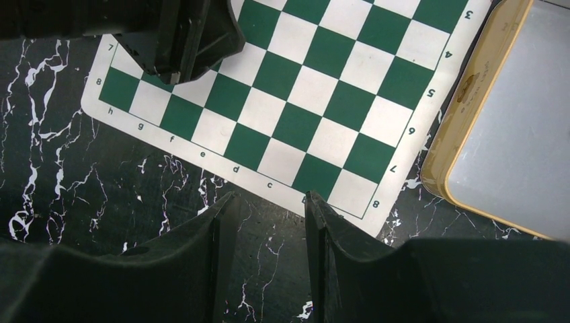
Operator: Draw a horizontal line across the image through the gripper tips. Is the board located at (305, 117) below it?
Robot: No.
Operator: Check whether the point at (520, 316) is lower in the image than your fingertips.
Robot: Yes.
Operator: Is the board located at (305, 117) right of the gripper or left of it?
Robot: That's right.
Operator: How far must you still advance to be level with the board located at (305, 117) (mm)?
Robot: I'd say 129 millimeters.
